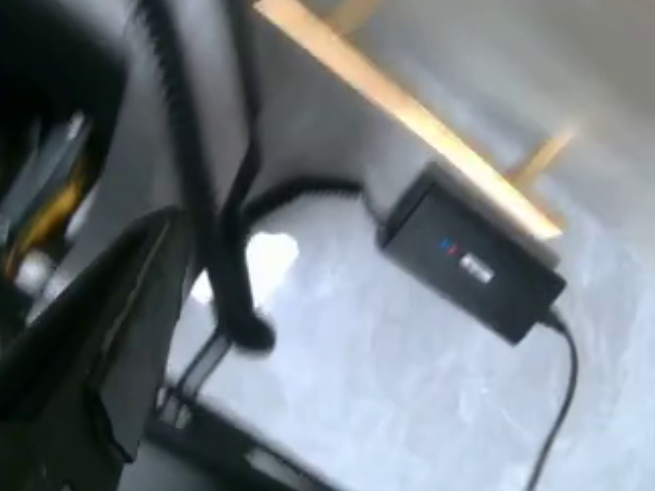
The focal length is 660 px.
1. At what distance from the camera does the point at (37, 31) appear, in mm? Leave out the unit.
443
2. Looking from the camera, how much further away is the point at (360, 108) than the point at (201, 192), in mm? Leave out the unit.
230
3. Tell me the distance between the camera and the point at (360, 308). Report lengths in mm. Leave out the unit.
791
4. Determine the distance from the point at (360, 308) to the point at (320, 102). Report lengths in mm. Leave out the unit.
248
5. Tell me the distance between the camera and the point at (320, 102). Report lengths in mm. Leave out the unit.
699
